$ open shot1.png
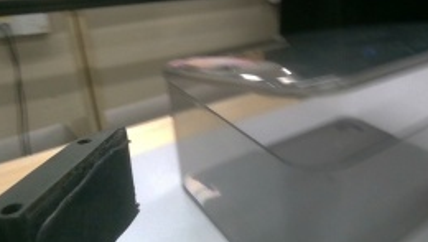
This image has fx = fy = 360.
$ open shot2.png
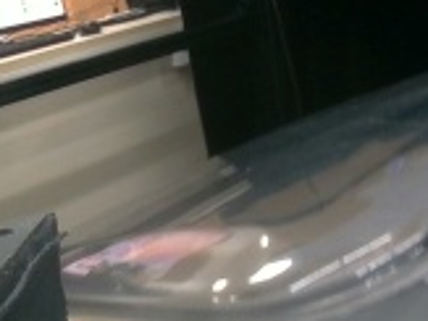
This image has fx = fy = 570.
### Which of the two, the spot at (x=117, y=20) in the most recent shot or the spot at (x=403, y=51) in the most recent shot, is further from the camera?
The spot at (x=117, y=20) in the most recent shot, by depth.

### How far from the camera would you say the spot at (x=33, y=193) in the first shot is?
Depth: 6.6 cm.

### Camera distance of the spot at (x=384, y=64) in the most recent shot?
That's 147.2 cm.

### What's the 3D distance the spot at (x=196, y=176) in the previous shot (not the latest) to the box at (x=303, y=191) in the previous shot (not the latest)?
Around 11.9 cm.

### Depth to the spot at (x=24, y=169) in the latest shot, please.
Roughly 144.9 cm.

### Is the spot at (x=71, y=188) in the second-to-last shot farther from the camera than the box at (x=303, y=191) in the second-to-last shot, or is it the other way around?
The box at (x=303, y=191) in the second-to-last shot is more distant.

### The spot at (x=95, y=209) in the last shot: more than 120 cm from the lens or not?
yes

